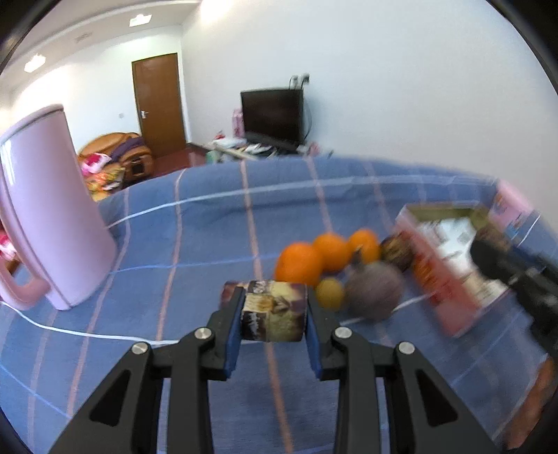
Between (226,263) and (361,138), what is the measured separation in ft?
4.277

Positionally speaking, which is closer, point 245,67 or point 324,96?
point 324,96

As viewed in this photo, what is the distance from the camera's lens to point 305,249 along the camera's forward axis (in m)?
0.170

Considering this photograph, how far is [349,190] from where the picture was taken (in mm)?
262

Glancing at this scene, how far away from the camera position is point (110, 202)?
26.0 centimetres

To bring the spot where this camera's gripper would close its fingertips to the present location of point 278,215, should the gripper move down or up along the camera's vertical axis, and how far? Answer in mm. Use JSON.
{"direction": "up", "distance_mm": 62}

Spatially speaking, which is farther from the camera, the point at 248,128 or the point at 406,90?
the point at 248,128

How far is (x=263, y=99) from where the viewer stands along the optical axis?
1.471 m

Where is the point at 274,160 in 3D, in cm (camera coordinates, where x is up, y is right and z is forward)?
(10.6, 0.2, 27.6)

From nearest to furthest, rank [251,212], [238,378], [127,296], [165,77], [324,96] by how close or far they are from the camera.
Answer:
[238,378]
[127,296]
[251,212]
[324,96]
[165,77]

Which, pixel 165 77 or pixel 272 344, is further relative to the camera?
pixel 165 77

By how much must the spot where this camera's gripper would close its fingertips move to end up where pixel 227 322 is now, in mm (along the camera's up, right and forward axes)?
(-1, -19, -47)

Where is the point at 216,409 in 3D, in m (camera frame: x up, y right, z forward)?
(-0.113, -0.038, 0.105)

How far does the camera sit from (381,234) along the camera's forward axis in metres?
0.244

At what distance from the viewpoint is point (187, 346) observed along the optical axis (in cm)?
6.8

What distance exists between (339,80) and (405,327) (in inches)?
57.69

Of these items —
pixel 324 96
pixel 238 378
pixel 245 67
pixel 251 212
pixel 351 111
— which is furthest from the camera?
pixel 245 67

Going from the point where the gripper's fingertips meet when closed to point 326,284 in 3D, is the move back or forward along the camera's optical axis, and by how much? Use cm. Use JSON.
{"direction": "forward", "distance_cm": 3.2}

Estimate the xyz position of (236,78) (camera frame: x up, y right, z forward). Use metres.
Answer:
(1.742, -0.390, 1.828)

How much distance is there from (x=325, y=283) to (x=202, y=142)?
364.2 cm

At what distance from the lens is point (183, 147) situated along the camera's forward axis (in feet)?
11.936

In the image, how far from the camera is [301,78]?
125.9 cm

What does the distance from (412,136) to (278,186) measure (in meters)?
1.102

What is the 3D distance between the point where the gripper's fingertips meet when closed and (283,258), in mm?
42

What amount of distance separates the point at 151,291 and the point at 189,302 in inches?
1.86

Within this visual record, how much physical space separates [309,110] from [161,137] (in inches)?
123.07

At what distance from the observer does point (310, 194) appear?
259 millimetres
